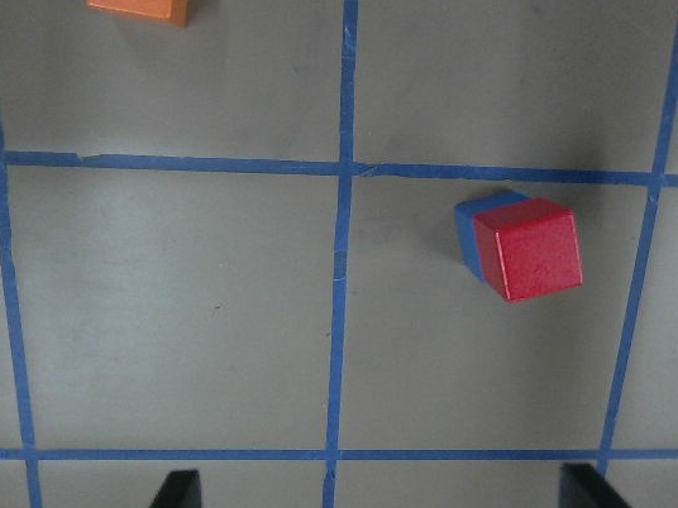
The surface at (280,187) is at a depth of 43.0 cm.
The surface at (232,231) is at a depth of 43.6 cm.
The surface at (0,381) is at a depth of 45.2 cm.
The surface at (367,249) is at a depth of 44.7 cm.
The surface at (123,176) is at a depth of 42.1 cm.
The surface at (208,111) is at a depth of 41.4 cm.
